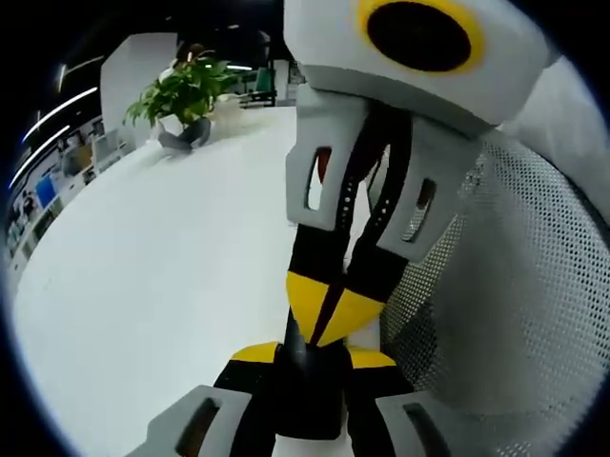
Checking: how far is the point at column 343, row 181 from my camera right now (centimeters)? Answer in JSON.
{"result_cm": 8}
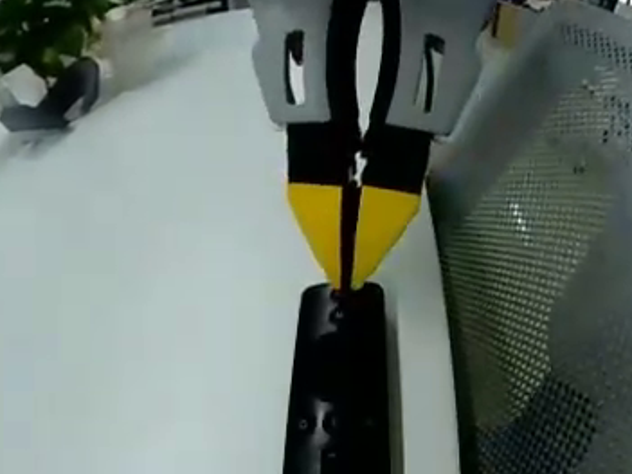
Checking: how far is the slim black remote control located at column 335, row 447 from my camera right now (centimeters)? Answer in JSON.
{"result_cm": 11}
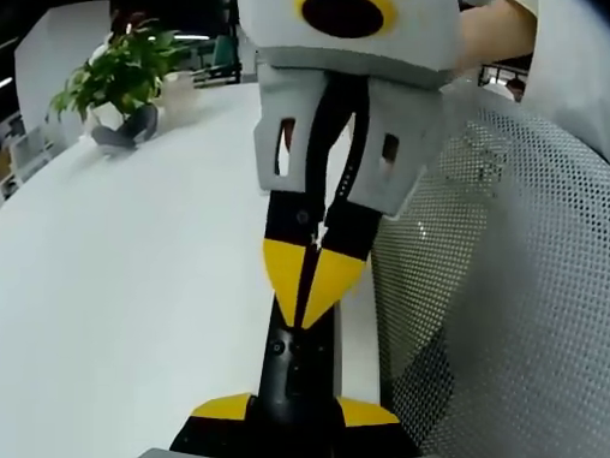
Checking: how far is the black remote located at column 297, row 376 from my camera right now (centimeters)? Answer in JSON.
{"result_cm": 11}
